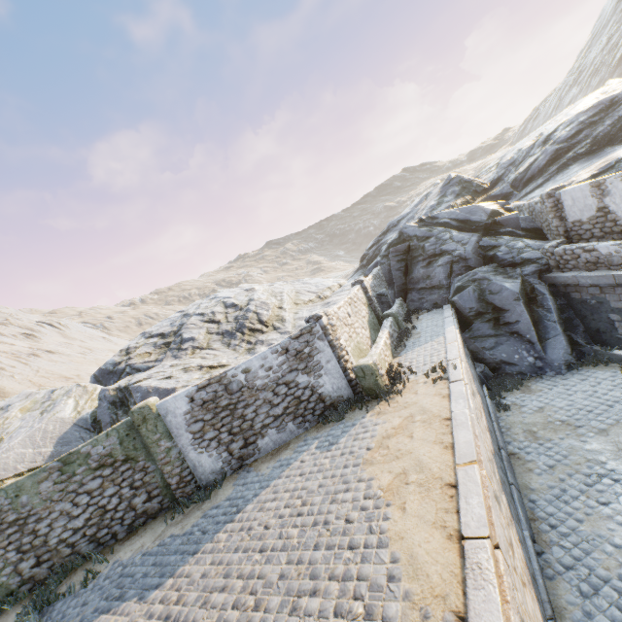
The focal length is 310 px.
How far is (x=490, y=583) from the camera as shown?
3.71 m

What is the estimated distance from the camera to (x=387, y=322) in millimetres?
14352

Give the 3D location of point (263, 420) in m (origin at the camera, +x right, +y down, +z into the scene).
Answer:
(-1.49, 3.46, 9.83)

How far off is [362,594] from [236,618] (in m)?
2.20

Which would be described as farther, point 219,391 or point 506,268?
point 506,268

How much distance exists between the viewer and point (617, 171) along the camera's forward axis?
14078mm

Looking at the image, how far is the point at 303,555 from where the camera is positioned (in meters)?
5.52

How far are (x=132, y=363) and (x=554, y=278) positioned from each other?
65.9 ft

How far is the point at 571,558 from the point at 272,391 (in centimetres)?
792

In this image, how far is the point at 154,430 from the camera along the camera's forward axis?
9109 millimetres

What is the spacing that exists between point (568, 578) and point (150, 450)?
34.0 feet

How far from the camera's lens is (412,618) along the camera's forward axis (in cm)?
386

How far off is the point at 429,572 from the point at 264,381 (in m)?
6.50

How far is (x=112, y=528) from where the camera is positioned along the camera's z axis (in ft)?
29.8

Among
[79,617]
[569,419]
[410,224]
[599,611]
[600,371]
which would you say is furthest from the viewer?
[410,224]

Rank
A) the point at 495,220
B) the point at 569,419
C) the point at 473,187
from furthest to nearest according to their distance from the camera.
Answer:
the point at 473,187 → the point at 495,220 → the point at 569,419

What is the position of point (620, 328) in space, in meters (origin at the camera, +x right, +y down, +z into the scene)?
(10.86, 0.60, 10.91)

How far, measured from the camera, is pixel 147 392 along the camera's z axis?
1163 cm

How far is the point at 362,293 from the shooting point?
15.3 meters

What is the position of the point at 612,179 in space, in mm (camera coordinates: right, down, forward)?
(9961, -4347, 10266)

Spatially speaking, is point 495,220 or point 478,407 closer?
point 478,407

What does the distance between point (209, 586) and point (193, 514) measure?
295 centimetres
